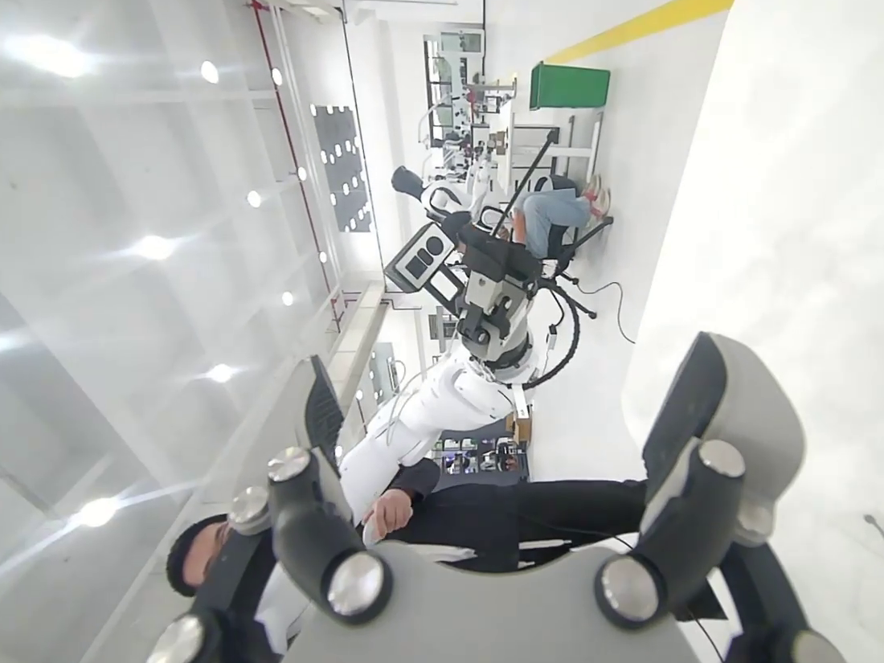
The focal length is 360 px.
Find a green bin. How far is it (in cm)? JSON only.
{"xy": [556, 86], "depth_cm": 221.9}
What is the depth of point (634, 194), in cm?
195.4
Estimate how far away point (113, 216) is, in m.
3.649
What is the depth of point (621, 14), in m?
2.090
